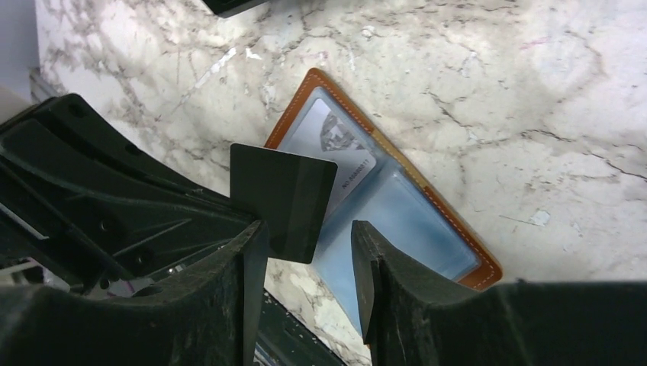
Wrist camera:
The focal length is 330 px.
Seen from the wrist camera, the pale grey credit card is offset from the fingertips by 0.5cm to the right.
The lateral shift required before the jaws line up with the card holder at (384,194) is 4.0cm to the right.
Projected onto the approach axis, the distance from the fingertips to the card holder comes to 3.1cm.
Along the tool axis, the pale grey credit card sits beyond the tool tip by 6.8cm.
